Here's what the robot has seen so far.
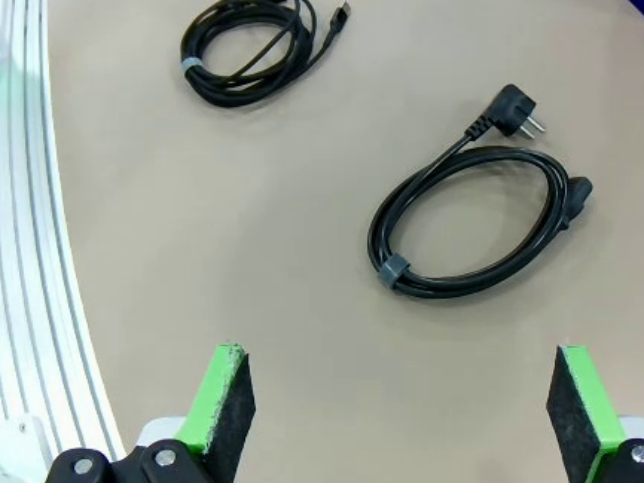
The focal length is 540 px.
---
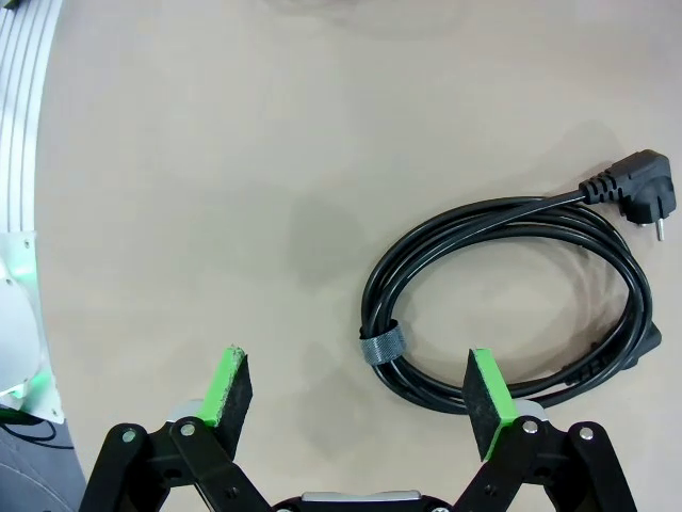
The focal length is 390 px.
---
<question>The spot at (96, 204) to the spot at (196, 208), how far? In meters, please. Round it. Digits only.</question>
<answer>0.07</answer>
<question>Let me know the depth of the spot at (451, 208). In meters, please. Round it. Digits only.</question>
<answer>0.18</answer>
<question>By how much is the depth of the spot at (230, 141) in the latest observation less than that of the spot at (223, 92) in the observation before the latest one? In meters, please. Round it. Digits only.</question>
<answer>0.26</answer>
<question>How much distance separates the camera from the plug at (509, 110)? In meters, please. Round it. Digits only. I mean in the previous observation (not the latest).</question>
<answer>0.38</answer>
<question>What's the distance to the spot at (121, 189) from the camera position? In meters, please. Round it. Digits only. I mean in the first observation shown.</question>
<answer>0.43</answer>
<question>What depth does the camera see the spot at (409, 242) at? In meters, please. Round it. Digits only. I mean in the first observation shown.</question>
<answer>0.38</answer>
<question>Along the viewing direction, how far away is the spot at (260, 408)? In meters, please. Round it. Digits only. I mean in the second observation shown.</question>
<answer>0.20</answer>
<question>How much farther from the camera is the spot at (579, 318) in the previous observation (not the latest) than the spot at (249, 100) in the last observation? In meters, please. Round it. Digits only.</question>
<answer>0.16</answer>
